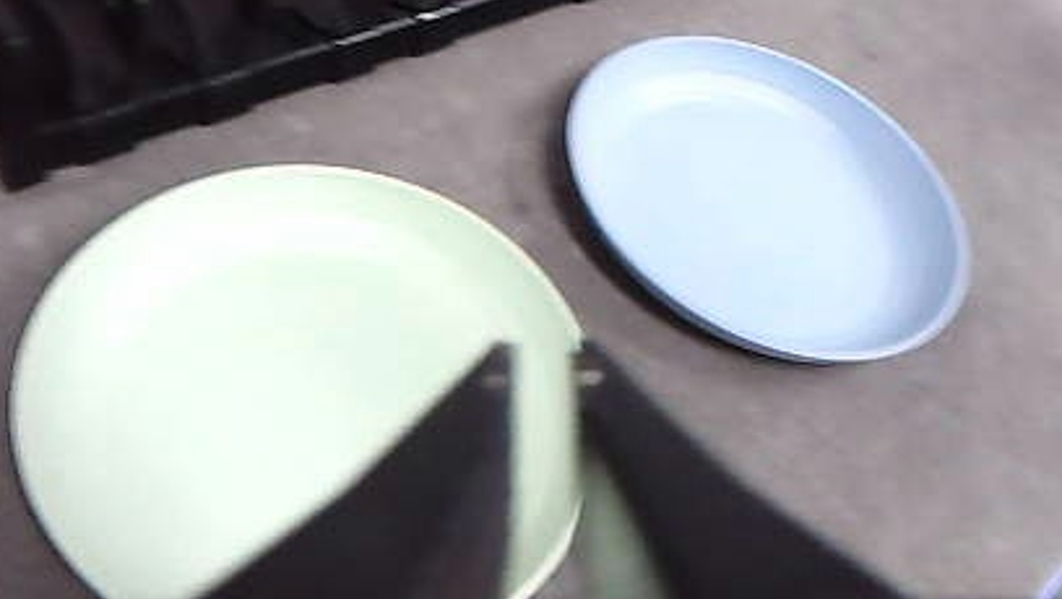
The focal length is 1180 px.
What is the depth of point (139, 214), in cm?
44.4
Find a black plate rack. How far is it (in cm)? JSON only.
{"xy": [126, 29], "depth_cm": 45.9}
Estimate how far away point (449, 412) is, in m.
0.111
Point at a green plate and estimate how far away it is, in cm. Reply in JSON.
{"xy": [253, 329], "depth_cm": 44.9}
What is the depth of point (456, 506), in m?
0.097
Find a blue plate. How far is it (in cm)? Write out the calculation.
Pixel: (758, 191)
Edge pixels: (578, 88), (953, 313)
Apparent size = sqrt((953 - 578)^2 + (313 - 88)^2) = 437 px
Real size: about 20.2 cm
Depth = focal length * real size / apparent size = 1180 * 20.2 / 437 = 54.5 cm
